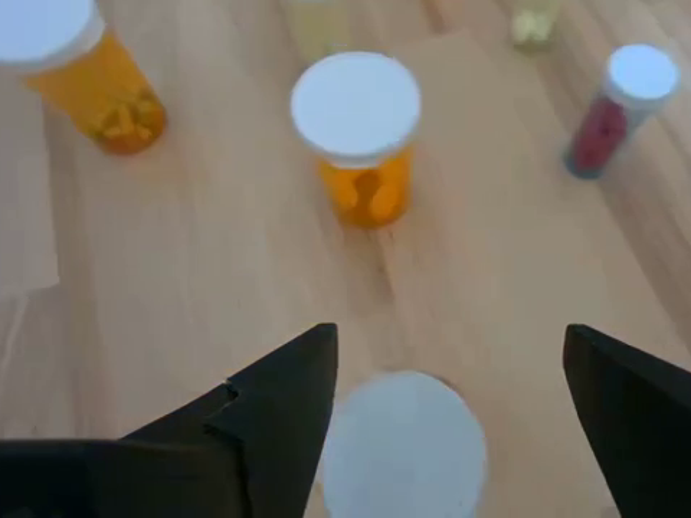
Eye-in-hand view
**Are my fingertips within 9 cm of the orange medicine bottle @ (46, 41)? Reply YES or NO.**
NO.

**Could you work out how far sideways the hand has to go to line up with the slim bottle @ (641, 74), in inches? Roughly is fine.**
right: 3

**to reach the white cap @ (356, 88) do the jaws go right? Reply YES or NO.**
NO.

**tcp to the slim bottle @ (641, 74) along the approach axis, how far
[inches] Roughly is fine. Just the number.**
4

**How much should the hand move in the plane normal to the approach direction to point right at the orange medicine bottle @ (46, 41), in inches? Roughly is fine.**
left: 6; up: 3

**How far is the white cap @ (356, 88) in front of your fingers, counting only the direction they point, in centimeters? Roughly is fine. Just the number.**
8

